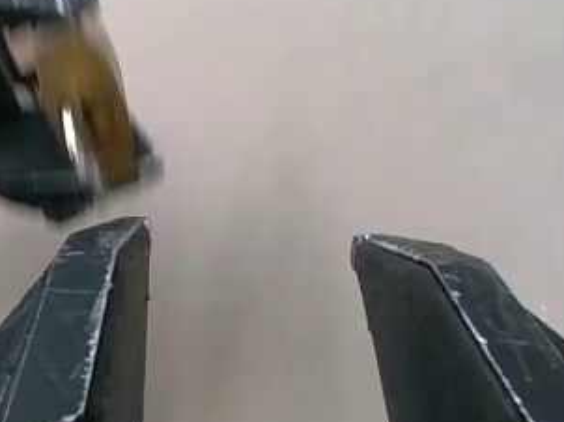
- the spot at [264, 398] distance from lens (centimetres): 20.2
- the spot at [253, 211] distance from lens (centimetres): 25.5
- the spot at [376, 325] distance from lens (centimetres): 10.1
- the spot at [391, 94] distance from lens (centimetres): 26.4
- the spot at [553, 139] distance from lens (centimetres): 22.0
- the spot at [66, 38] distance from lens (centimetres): 13.1
